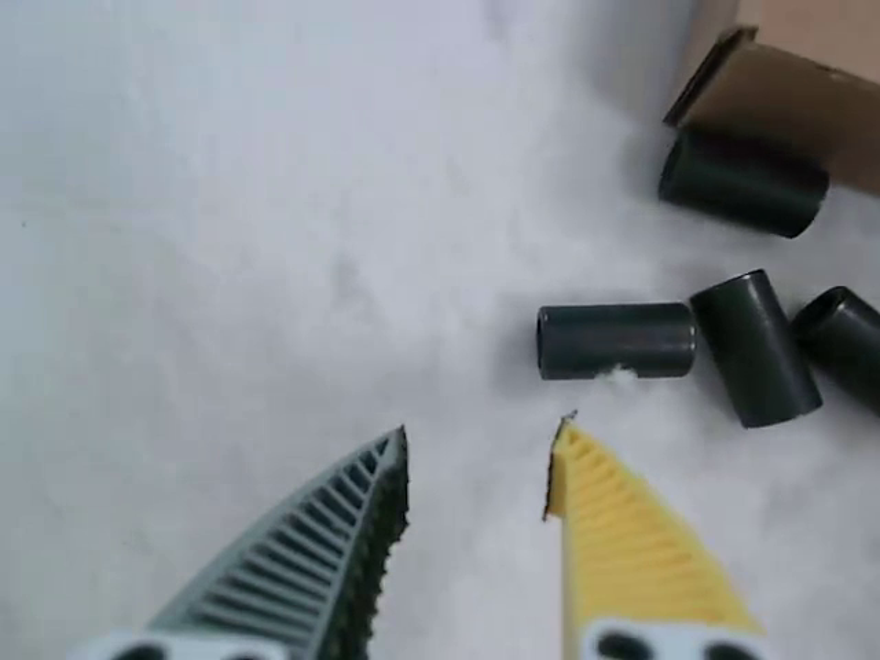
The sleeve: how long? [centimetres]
3.5cm
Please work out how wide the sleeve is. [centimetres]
1.5cm
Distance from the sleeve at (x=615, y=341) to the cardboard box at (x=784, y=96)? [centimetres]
6.3cm
